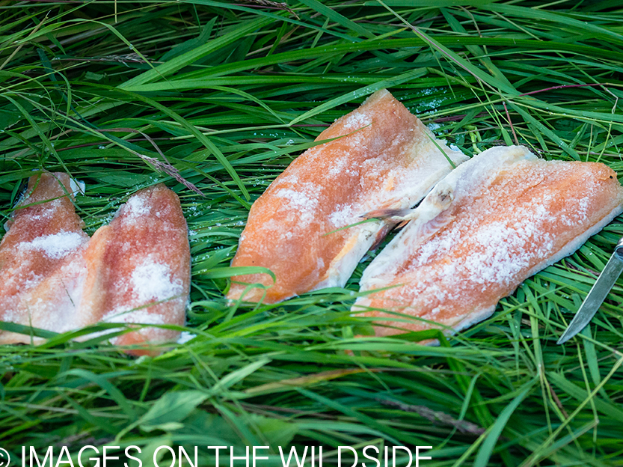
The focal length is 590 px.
[INFO] the salmon filet located at column 485, row 237 depth from viewpoint: 49 cm.
[INFO] the spot at pixel column 590, row 147 depth estimate: 58 cm.
[INFO] farther from camera (the spot at pixel column 493, row 386 vs the spot at pixel column 270, row 210): The spot at pixel column 270, row 210.
[INFO] 3D dist the spot at pixel column 270, row 210 to the salmon filet located at column 485, row 237: 18 cm.
